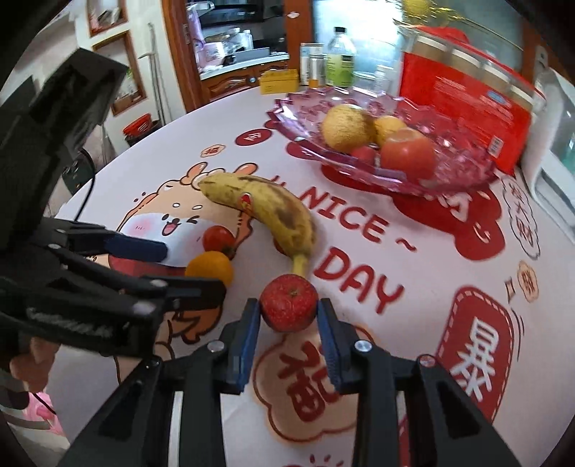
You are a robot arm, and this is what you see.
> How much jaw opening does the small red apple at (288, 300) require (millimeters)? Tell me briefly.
About 30 millimetres.
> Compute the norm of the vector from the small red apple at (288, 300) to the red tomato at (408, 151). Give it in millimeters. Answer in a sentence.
The distance is about 175 millimetres.
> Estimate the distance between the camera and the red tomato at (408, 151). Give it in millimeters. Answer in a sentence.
That's 172 millimetres.
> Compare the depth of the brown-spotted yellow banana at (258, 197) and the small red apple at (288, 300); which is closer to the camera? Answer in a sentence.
Pretty sure it's the small red apple.
